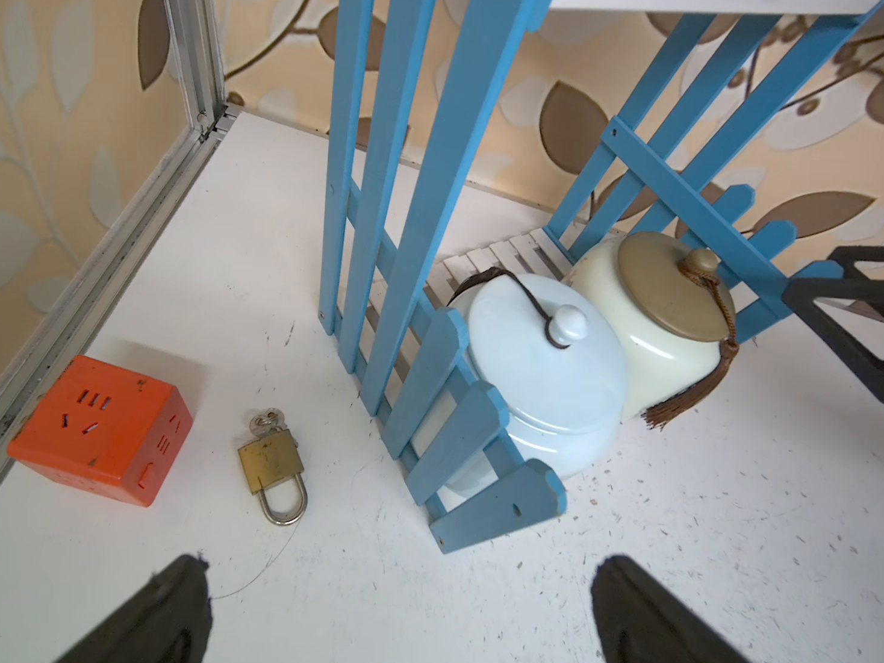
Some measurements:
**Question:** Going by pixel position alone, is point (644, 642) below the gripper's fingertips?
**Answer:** yes

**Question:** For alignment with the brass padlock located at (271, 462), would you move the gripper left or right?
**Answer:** left

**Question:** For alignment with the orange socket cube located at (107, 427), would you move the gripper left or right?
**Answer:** left

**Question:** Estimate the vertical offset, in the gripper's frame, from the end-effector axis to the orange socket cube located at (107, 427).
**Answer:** 4.8 cm down

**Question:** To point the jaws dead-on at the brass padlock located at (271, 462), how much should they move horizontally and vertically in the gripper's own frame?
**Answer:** 9.2 cm left / 10.4 cm down

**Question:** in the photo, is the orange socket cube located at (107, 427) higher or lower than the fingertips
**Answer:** higher

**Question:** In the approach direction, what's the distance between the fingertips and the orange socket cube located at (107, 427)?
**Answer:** around 11.5 cm

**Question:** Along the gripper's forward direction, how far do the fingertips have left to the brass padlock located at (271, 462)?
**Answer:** around 15.1 cm

